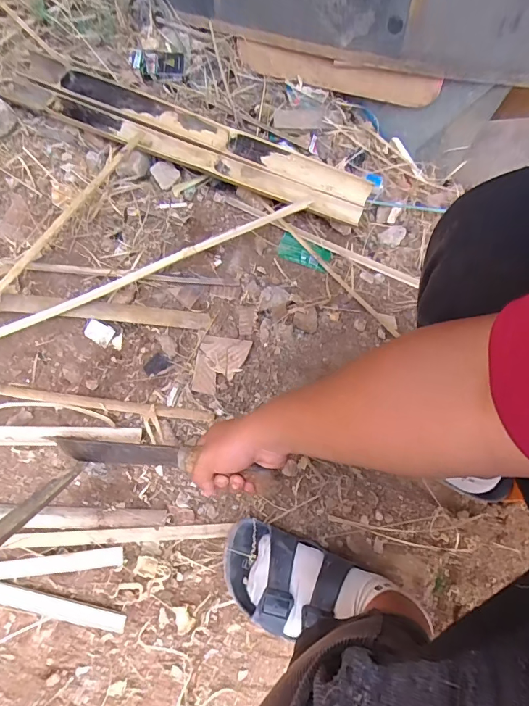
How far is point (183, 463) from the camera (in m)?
0.51
